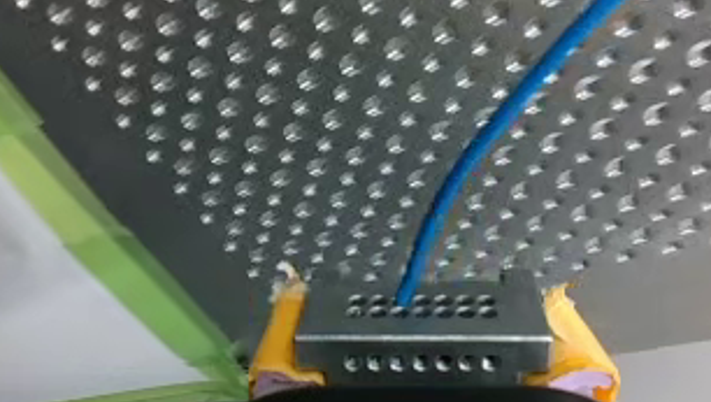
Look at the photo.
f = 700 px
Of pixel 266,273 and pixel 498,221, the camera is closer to pixel 498,221.
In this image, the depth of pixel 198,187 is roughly 13 inches.
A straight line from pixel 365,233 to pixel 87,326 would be 8 inches long.
